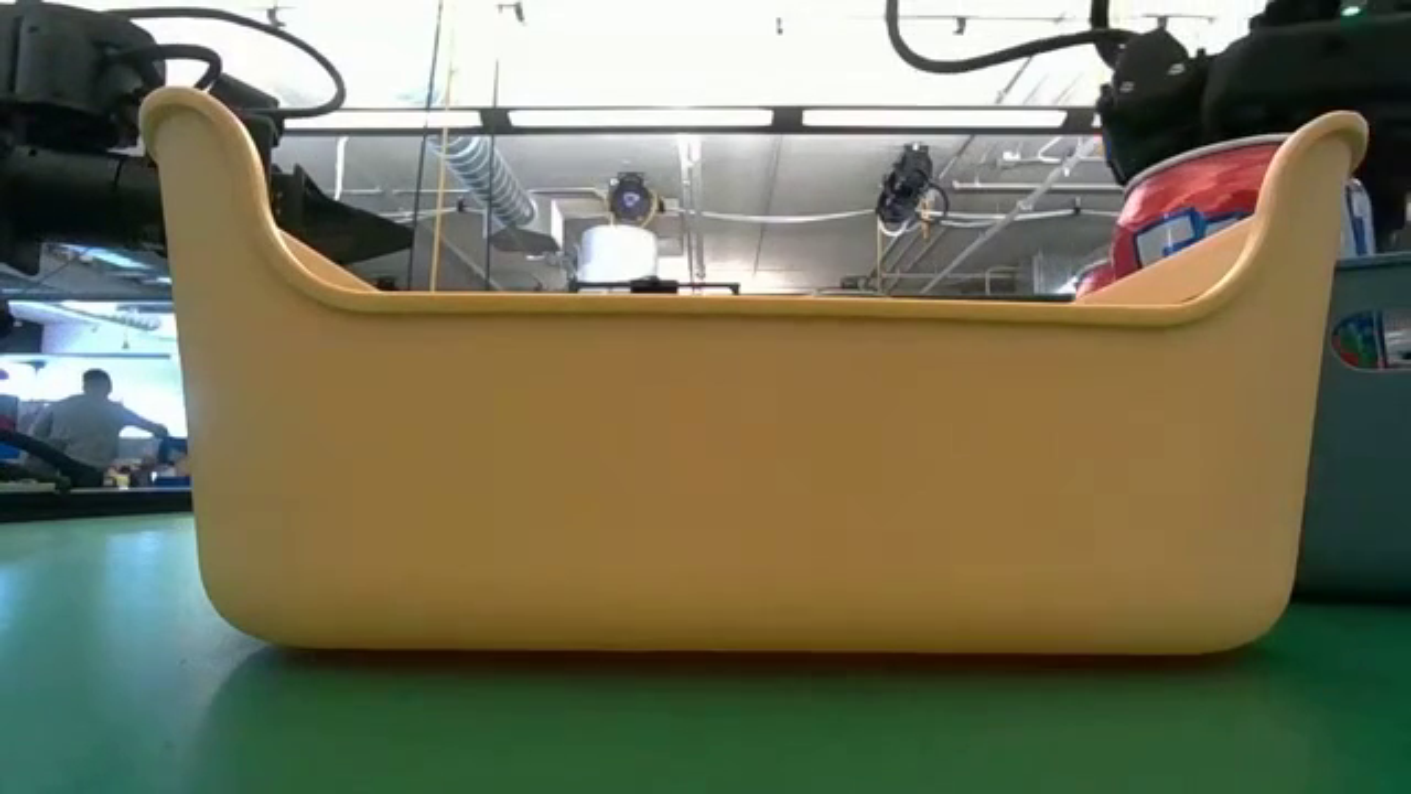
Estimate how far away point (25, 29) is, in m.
0.412
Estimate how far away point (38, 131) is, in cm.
41.4
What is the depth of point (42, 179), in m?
0.395
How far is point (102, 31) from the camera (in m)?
0.414
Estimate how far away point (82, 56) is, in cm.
40.7
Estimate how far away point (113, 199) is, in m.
0.407
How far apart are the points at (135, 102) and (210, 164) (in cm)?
11.6
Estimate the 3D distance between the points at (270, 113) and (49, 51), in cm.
10.6
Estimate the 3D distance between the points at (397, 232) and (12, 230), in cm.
19.7
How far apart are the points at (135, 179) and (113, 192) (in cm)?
1.3
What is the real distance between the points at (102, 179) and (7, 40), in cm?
9.8
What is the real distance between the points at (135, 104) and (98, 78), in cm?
2.2
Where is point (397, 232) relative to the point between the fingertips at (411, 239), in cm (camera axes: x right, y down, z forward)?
-0.5, -0.2, -1.0
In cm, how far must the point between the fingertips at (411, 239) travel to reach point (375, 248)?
2.7
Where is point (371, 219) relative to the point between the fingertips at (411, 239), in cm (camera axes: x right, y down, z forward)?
-1.8, -0.9, -2.0
